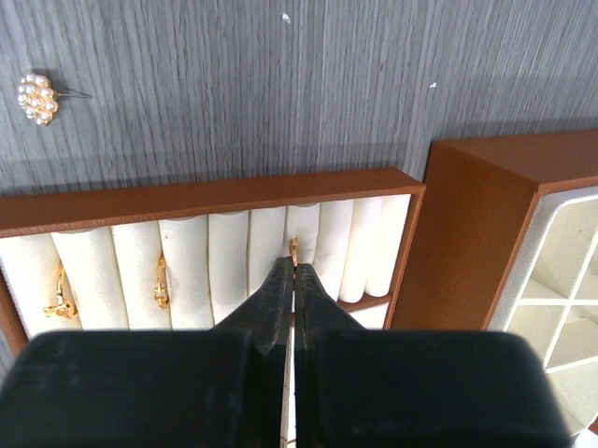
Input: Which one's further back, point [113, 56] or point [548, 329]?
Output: Point [548, 329].
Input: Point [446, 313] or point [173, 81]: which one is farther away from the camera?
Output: Point [446, 313].
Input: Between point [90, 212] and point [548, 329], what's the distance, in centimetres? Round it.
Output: 25 centimeters.
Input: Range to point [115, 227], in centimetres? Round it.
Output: 11 centimeters.
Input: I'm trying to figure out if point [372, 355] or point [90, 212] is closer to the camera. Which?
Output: Point [372, 355].
